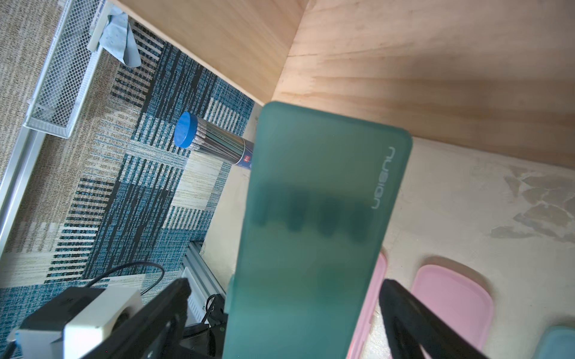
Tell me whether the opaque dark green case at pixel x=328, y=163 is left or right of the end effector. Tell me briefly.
I'd say right.

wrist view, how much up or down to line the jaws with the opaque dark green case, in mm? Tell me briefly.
Estimate: 53 millimeters up.

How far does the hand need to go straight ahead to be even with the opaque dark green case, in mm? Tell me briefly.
Around 20 millimeters forward.

